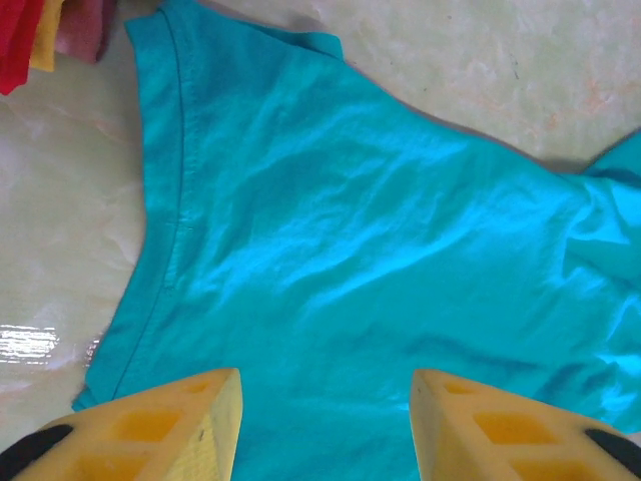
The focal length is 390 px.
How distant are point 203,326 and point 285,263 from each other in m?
0.055

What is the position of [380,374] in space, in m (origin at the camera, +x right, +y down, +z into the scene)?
(0.039, 0.087, 0.255)

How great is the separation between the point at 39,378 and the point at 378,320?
0.184 meters

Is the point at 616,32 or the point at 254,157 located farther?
the point at 616,32

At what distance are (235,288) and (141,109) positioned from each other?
0.323 ft

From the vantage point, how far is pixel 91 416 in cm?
6.7

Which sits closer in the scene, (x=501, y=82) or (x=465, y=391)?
(x=465, y=391)

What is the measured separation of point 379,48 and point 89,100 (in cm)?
15.5

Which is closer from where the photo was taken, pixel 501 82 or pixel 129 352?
pixel 129 352

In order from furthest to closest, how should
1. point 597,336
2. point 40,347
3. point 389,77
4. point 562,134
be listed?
point 597,336, point 562,134, point 389,77, point 40,347

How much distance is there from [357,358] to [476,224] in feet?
0.386

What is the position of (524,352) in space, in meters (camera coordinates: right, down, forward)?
(0.163, 0.090, 0.313)

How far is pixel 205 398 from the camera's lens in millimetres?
74

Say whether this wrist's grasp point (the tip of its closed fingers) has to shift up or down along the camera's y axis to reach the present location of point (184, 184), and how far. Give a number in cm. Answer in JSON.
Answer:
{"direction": "up", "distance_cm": 5.7}

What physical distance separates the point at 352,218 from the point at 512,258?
0.146m

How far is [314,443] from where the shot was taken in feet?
0.801

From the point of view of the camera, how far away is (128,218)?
0.620ft

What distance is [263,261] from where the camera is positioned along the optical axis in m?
0.215

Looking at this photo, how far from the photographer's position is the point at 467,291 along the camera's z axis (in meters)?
0.281

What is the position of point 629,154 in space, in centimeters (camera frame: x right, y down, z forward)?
(25.7, -7.1, 32.4)

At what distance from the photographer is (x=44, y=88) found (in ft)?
0.551

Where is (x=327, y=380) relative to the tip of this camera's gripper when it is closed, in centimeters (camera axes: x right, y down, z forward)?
(0.3, 5.6, 14.7)

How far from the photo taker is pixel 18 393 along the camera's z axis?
18.2 centimetres

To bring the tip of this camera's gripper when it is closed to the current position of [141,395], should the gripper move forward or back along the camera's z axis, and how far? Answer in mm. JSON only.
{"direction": "back", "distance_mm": 20}

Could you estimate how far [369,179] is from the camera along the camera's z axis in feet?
0.732

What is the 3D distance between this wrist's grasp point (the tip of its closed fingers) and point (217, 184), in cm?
12.9

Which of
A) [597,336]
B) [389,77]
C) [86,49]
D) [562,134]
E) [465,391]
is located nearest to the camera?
[465,391]
